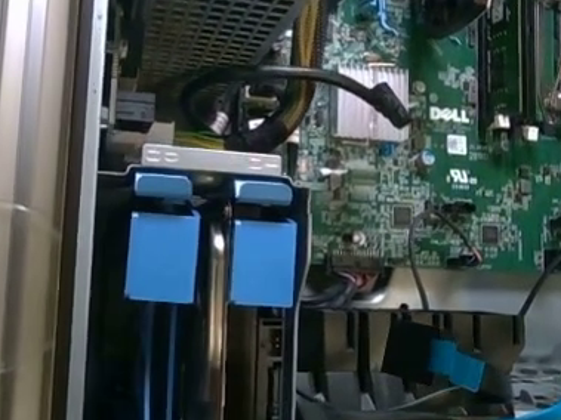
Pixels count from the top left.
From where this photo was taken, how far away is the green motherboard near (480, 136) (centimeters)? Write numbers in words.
thirty-seven centimetres

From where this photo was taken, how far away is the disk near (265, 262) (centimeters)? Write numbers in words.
eighteen centimetres

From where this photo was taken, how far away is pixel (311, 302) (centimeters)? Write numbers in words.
thirty-one centimetres

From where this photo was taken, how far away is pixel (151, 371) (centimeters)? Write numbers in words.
nineteen centimetres

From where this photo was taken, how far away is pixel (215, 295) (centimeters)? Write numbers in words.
eighteen centimetres

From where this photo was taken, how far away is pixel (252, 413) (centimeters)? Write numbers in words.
eighteen centimetres

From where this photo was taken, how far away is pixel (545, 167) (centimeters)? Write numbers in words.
thirty-eight centimetres

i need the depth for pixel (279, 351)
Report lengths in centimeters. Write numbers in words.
nineteen centimetres

